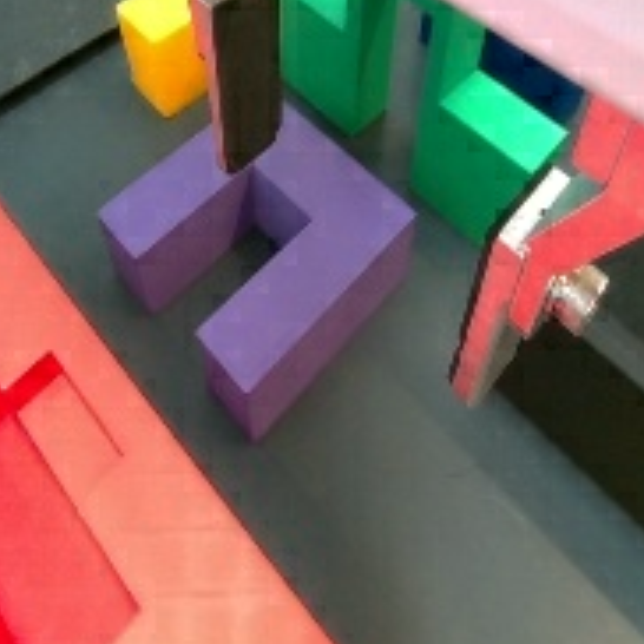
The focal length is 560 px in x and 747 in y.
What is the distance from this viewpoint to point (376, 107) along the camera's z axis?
0.319 m

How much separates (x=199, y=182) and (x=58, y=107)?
0.129m

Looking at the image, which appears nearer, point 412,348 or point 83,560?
point 83,560

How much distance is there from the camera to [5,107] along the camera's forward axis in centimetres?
32.1

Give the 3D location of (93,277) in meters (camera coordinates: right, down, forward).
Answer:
(-0.109, -0.016, 0.263)

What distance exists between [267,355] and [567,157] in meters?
0.204

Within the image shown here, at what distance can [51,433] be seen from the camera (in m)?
0.175

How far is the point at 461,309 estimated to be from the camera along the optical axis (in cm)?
26.0

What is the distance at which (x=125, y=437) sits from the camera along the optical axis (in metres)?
0.164

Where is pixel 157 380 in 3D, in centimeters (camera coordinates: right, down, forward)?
(-7.1, 1.9, 23.8)

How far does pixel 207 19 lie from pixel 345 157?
5.11 inches

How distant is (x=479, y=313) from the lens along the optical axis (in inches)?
4.35

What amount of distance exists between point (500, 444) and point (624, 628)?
6.5cm

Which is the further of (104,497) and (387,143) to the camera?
(387,143)

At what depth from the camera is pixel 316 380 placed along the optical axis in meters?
0.240

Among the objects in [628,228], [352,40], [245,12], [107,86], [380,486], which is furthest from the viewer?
[107,86]

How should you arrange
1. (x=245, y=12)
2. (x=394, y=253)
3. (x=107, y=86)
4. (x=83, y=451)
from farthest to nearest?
(x=107, y=86) → (x=394, y=253) → (x=83, y=451) → (x=245, y=12)

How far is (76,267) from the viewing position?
0.266m

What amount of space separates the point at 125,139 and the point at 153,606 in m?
0.223

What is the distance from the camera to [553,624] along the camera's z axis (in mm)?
195

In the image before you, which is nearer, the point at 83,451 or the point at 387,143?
the point at 83,451

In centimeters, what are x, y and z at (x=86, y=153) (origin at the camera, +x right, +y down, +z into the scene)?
(-12.9, -6.9, 30.4)

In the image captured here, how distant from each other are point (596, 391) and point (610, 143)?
12.9 centimetres
